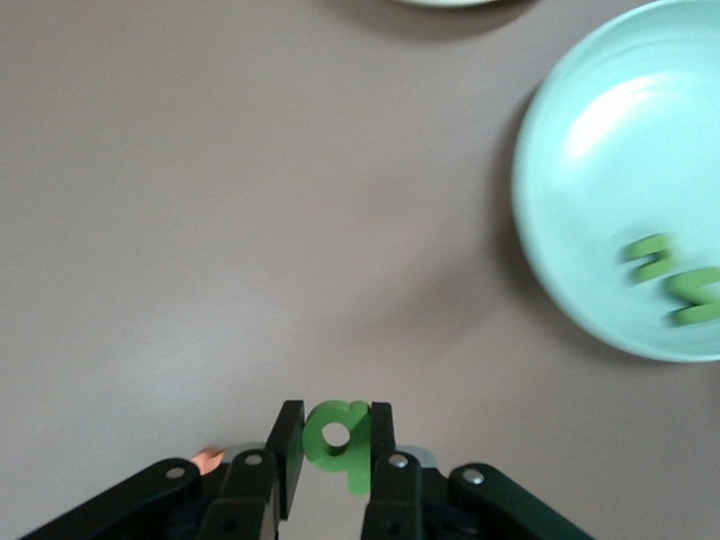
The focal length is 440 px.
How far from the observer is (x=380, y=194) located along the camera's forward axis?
264 mm

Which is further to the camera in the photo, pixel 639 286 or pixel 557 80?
pixel 639 286

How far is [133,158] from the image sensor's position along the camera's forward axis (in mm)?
264

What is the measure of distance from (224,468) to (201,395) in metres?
0.162

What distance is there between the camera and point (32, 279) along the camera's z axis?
267 millimetres

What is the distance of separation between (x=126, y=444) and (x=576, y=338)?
0.287m

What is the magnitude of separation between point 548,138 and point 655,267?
0.099 meters

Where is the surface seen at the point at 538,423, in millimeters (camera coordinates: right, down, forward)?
(108, 92, 269)

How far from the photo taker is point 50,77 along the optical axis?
0.262 m

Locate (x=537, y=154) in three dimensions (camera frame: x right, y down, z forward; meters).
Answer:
(0.098, -0.068, 0.246)

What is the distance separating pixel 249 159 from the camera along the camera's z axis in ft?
0.864

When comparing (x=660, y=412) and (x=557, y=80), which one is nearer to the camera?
(x=557, y=80)

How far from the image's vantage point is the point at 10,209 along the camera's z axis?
26.5 cm

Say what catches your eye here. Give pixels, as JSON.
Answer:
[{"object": "green letter", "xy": [335, 432]}]

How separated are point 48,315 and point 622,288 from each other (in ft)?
1.152

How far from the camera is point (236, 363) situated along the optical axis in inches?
10.57

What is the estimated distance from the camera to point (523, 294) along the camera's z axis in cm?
26.5
